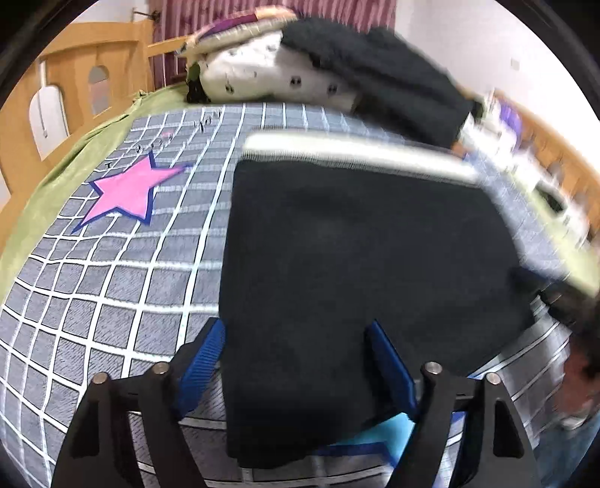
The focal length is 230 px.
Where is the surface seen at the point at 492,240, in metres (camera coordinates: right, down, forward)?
(0.204, -0.021, 0.176)

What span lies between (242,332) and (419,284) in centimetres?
12.0

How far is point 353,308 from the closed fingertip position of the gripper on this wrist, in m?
0.035

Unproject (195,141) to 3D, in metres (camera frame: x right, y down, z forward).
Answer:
(-0.169, -0.199, 0.324)

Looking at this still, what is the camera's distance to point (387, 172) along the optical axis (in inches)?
8.42

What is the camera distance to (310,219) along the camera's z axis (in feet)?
0.555

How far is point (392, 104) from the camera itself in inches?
14.79

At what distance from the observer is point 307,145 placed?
8.62 inches

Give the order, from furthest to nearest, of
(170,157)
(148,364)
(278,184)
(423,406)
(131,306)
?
(170,157) → (278,184) → (131,306) → (148,364) → (423,406)

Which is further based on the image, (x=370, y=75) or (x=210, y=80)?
(x=210, y=80)

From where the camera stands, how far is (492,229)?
0.604 feet

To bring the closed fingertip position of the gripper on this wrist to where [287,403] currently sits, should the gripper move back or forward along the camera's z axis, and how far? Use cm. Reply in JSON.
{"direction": "back", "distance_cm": 2.9}

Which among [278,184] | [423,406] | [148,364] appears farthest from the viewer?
[278,184]

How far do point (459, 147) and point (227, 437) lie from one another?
0.771 meters

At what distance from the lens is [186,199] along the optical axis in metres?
0.227

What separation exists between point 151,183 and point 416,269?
1.016 ft

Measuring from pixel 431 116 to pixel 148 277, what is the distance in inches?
23.16

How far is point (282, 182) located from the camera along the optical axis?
19.0 cm

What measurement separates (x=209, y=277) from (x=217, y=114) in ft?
1.275

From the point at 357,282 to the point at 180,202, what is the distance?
0.199 metres

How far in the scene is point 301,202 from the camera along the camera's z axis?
0.177m

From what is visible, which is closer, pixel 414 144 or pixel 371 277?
pixel 371 277

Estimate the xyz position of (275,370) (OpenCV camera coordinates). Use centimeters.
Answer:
(-1.1, 5.7, 11.1)

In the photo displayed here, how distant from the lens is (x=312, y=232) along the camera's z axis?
0.162m

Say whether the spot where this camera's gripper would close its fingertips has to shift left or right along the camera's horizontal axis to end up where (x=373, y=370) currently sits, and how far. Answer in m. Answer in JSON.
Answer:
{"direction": "right", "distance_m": 0.042}

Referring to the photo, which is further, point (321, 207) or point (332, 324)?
point (321, 207)

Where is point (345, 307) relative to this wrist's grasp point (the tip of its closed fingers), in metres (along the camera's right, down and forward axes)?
(0.029, -0.007, 0.001)
